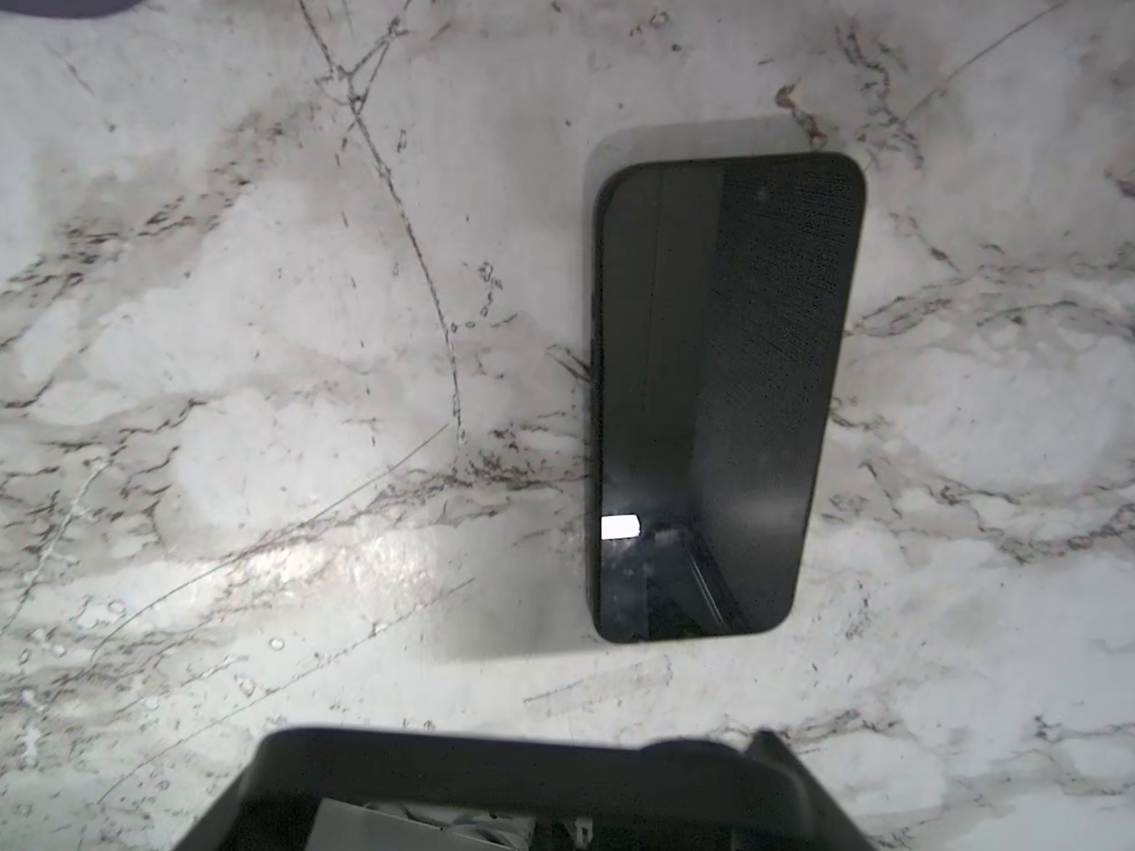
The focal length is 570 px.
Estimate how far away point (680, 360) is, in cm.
16.3
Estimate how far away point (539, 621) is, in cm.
20.6
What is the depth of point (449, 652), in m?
0.209
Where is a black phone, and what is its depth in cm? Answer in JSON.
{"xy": [722, 241], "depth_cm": 15.1}
